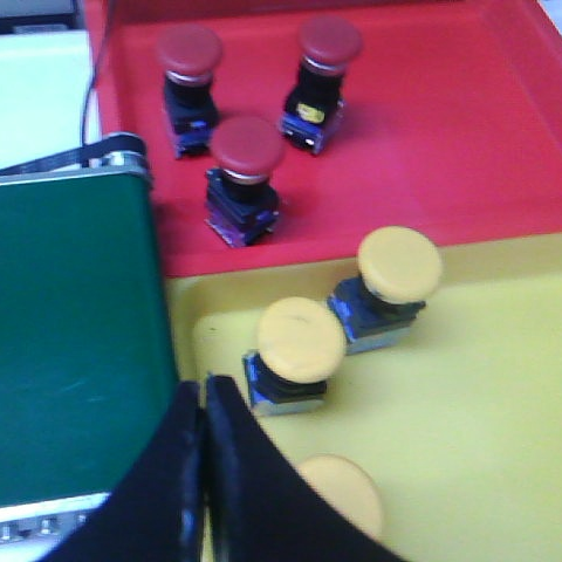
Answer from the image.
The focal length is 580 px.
The red tray at (x=454, y=146) or the red button at (x=189, y=49): which one is farther away from the camera? Answer: the red tray
Planning a pinch grasp: is the yellow button at (x=301, y=336) narrower than the 2.3 inches finger gap? Answer: yes
I'm wondering how far the red button at (x=189, y=49) is from the yellow tray at (x=459, y=416). Answer: 9.7 inches
